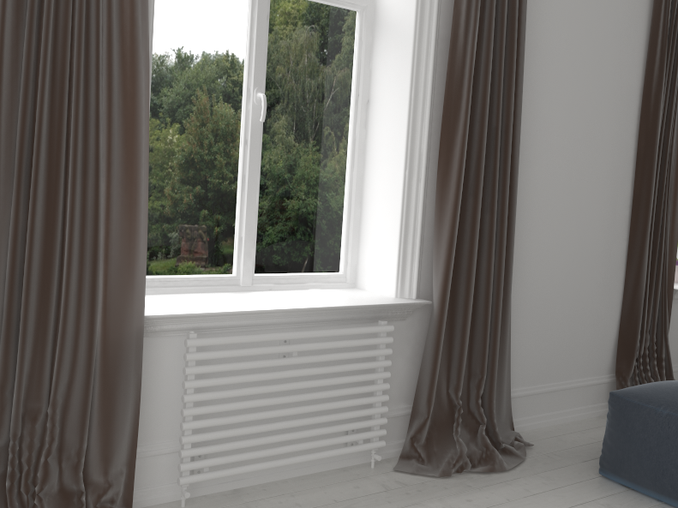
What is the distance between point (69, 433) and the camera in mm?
2348

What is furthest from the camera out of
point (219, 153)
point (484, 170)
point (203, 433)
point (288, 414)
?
point (484, 170)

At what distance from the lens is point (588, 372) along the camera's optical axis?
400 centimetres

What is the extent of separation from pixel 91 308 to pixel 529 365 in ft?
7.31

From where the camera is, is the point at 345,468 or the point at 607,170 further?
the point at 607,170

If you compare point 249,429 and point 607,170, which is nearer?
point 249,429

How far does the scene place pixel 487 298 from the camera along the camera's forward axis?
10.6 feet

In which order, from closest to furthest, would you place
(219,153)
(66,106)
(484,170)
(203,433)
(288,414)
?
(66,106) < (203,433) < (288,414) < (219,153) < (484,170)

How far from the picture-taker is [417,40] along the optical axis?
10.3 feet

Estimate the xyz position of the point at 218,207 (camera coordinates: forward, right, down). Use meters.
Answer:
(3.06, -0.49, -0.19)

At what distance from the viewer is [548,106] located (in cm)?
359

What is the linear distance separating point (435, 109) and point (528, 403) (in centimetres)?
154

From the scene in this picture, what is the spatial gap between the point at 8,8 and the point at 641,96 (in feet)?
10.4

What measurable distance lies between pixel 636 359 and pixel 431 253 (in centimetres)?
162

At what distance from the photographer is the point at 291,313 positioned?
283 centimetres

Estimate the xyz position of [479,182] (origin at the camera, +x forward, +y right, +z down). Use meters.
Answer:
(3.16, 0.59, -0.30)

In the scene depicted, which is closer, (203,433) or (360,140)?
(203,433)

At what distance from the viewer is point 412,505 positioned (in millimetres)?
2773

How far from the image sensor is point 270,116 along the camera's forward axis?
3.15 meters

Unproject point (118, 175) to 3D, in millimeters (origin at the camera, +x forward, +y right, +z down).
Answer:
(2328, -674, -242)

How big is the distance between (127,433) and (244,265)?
92 centimetres

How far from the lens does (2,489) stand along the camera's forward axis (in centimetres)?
228

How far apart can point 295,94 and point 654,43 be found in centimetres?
201
